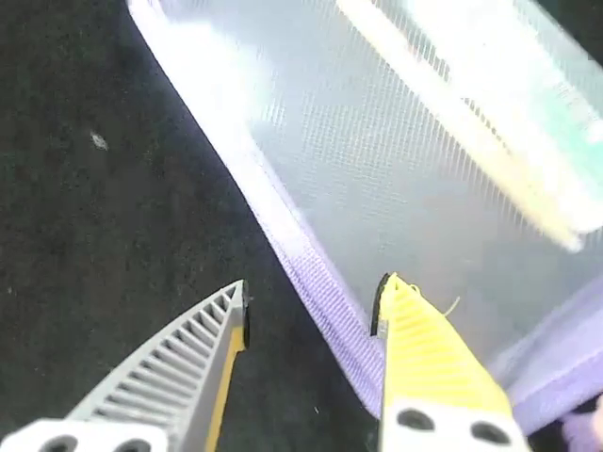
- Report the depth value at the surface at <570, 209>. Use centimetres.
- 18.9 centimetres
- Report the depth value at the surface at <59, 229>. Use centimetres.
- 24.4 centimetres
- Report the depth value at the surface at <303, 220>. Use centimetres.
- 20.9 centimetres
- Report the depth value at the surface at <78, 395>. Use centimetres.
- 21.8 centimetres
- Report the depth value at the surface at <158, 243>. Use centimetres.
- 22.8 centimetres
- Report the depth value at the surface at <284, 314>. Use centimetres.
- 20.4 centimetres
